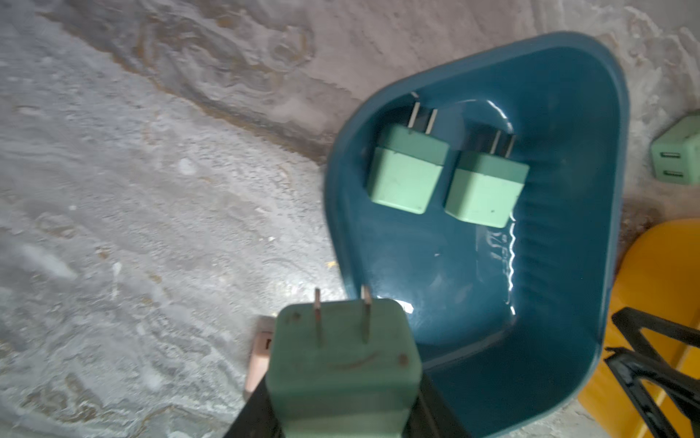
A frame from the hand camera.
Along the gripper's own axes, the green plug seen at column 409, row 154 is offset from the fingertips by 1.6 inches to the right, 2.2 inches up and 3.5 inches forward.
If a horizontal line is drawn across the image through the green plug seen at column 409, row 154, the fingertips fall below it.
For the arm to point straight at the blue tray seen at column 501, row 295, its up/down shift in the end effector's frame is 2.7 inches down.
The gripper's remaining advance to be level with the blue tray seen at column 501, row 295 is 4.3 inches.
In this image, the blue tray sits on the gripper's right.
